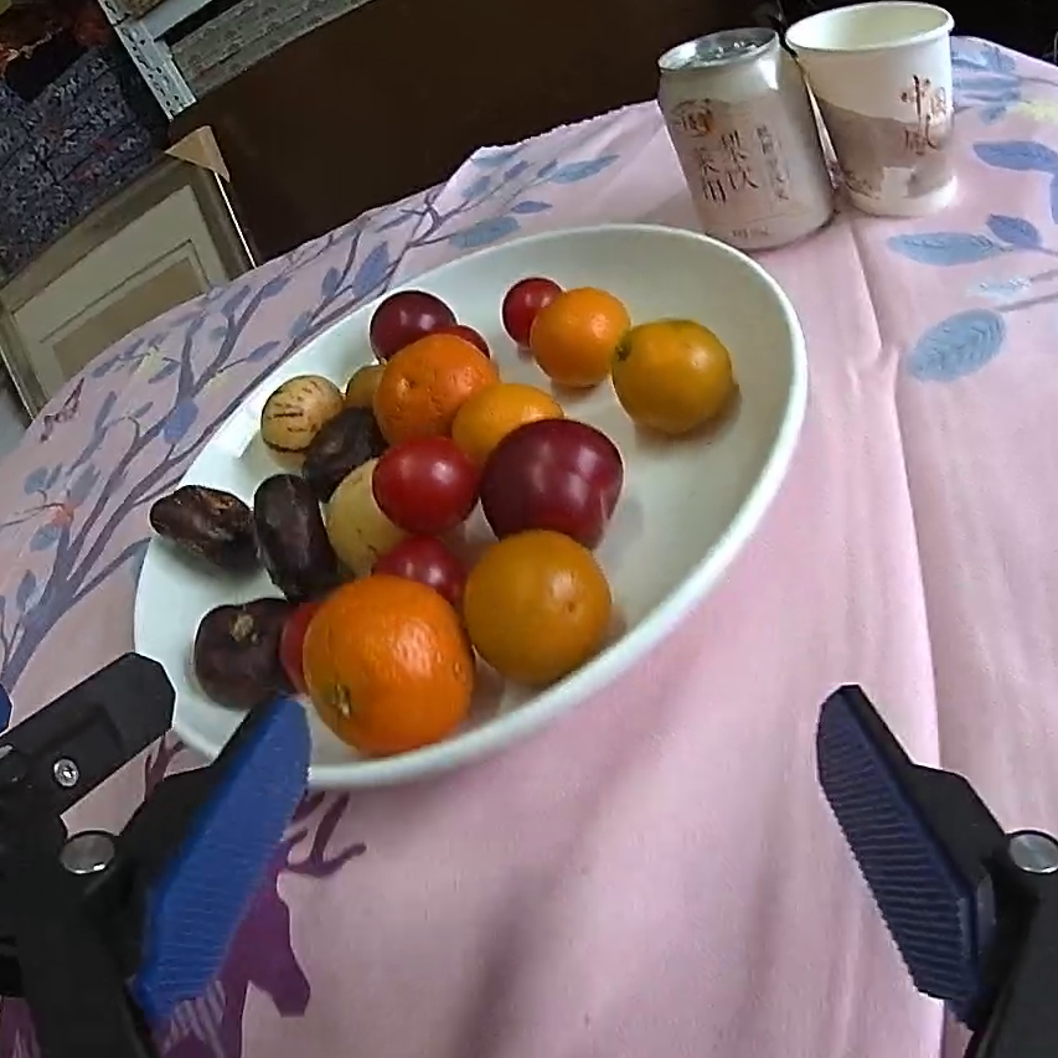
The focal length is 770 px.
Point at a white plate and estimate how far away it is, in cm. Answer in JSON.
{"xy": [695, 497], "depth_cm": 22.4}
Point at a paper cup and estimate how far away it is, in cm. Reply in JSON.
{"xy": [873, 61], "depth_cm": 24.0}
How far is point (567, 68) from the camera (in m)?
0.956
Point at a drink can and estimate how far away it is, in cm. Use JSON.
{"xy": [729, 89], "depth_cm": 26.9}
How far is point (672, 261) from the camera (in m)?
0.287
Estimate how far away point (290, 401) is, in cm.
29.6
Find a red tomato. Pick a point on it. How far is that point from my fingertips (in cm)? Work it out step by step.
Where the fingertips would meet: pixel (573, 707), depth ≈ 12.9 cm
Red tomato: pixel (426, 481), depth ≈ 21.5 cm
Ahead = object depth − fingertip depth = 21.5 − 12.9 = 8.6 cm
Right of the fingertips ≈ -4.1 cm
Down from the fingertips ≈ -4.1 cm
Straight-line distance = √(ahead² + right² + down²) = √(8.6² + (-4.1)² + (-4.1)²) = 10.4 cm
